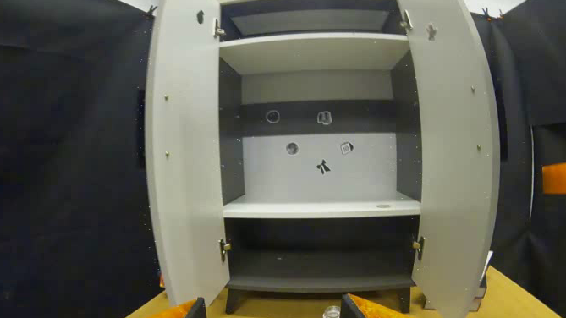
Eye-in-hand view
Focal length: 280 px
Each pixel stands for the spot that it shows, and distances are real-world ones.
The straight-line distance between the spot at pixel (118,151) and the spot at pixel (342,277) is 976 millimetres.
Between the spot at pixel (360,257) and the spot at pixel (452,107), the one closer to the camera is the spot at pixel (452,107).
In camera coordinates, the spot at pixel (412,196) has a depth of 643 millimetres.
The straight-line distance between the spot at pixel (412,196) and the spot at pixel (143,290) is 1169 millimetres.
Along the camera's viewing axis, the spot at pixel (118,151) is 967 millimetres out.
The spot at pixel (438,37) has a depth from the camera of 403 millimetres.
